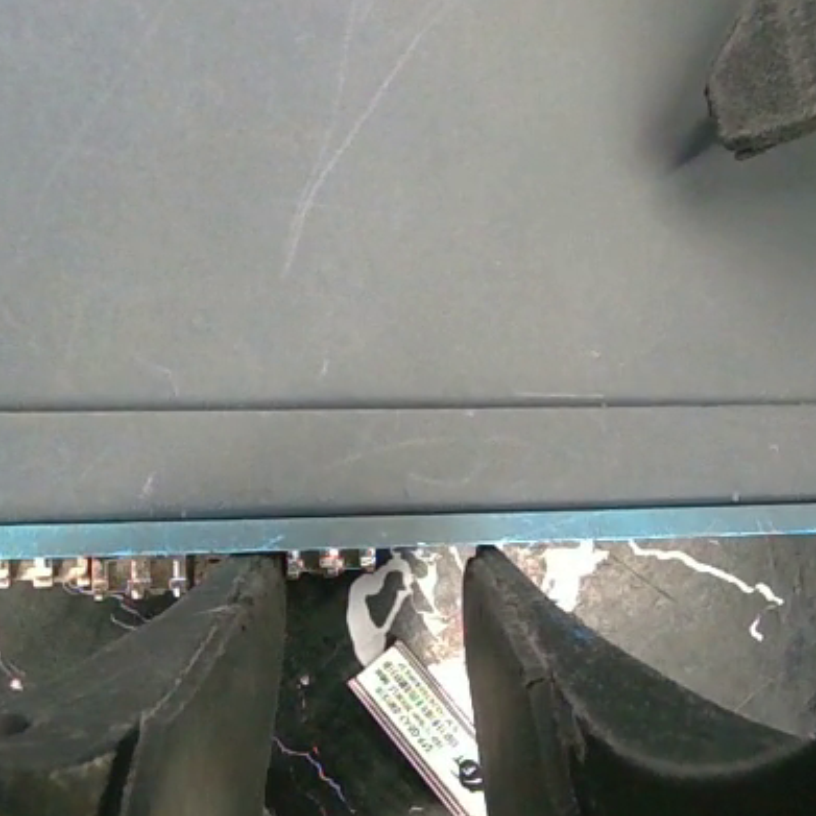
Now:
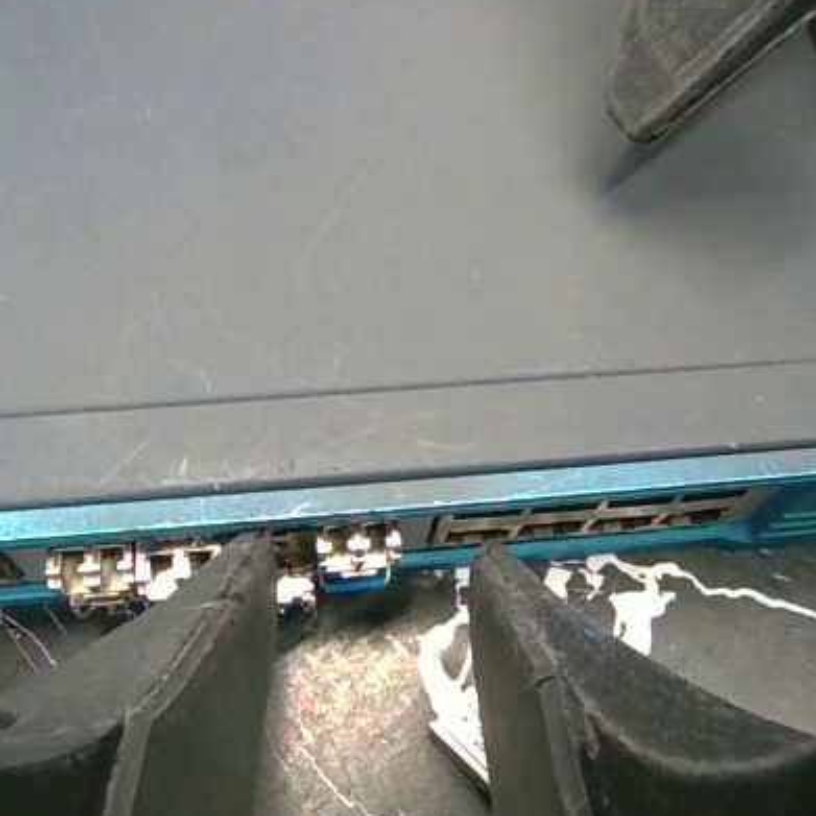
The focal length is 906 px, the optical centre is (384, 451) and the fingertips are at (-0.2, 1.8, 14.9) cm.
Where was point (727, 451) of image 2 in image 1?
[727, 503]
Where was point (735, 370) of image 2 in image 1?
[756, 409]
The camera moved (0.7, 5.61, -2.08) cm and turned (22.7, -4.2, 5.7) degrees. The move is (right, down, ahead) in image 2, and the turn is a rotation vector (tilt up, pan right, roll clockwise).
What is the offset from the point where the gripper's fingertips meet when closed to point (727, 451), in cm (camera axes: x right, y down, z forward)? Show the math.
In image 1: (727, 503)
Lens distortion: small
Without the rotation = (727, 503) rotated by (-22.7, 4.2, -5.7) degrees = (870, 855)
Shift in y = 855 - 451 = 404 px
Pixels from centre = 855 - 451 = 404 px
Depth = (focal length × move down - pixels from centre × move ahead) / shift = (906 × 5.61 - 404 × (-2.08)) / 404 = (5082.66 - (-840.32)) / 404 = 5922.98 / 404 = 14.7 cm
Right of the camera = (x - centre x) × depth / focal length = (727 - 384) × 14.7 / 906 = 5.6 cm
Down from the camera = (y - centre y) × depth / focal length = (451 - 451) × 14.7 / 906 = 0.0 cm
Offset = (right, down, depth) - fingertips = (5.6, 0.0, 14.7) - (-0.2, 1.8, 14.9) = (5.8, -1.8, -0.2) cm
Is that point where the fingertips would close? no
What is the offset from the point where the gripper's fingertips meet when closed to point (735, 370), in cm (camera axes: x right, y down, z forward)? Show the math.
In image 1: (756, 409)
Lens distortion: small
Without the rotation = (756, 409) rotated by (-22.7, 4.2, -5.7) degrees = (873, 741)
Shift in y = 741 - 370 = 371 px
Pixels from centre = 741 - 451 = 290 px
Depth = (focal length × move down - pixels from centre × move ahead) / shift = (906 × 5.61 - 290 × (-2.08)) / 371 = (5082.66 - (-603.2)) / 371 = 5685.86 / 371 = 15.3 cm
Right of the camera = (x - centre x) × depth / focal length = (735 - 384) × 15.3 / 906 = 5.9 cm
Down from the camera = (y - centre y) × depth / focal length = (370 - 451) × 15.3 / 906 = -1.4 cm
Offset = (right, down, depth) - fingertips = (5.9, -1.4, 15.3) - (-0.2, 1.8, 14.9) = (6.1, -3.2, 0.4) cm
Is that point where the fingertips would close? no
